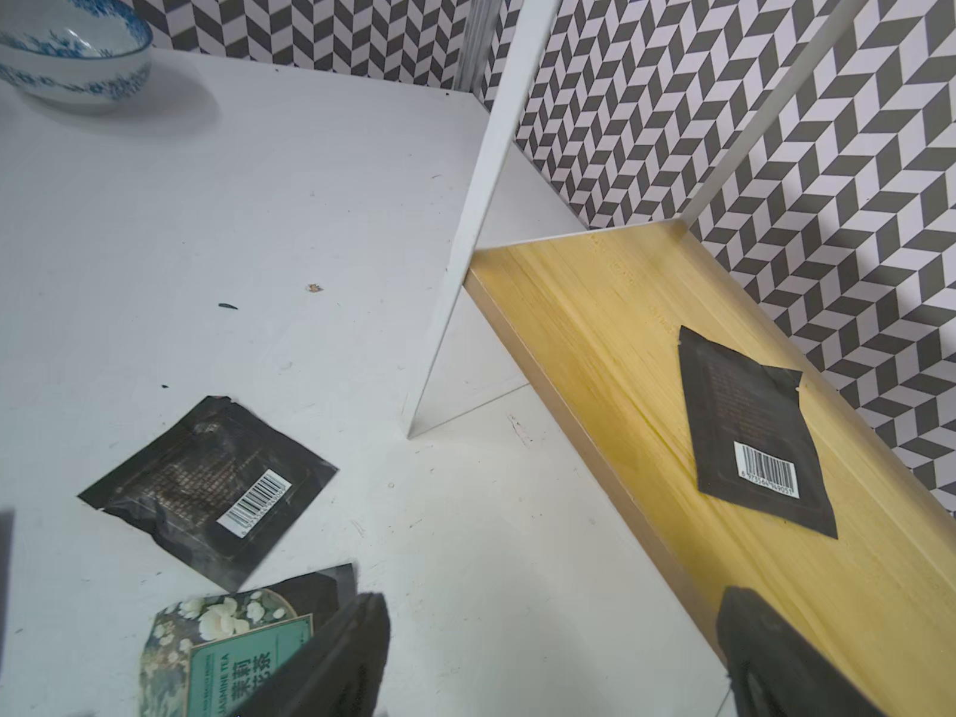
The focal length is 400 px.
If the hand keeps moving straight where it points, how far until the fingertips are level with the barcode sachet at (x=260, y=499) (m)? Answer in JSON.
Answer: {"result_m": 0.121}
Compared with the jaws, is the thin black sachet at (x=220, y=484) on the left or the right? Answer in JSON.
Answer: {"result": "left"}
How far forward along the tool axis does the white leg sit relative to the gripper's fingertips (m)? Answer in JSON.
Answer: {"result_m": 0.088}
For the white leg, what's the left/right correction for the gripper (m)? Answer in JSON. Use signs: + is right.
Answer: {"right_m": -0.004}
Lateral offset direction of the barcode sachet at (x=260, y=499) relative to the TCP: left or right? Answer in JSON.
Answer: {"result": "left"}
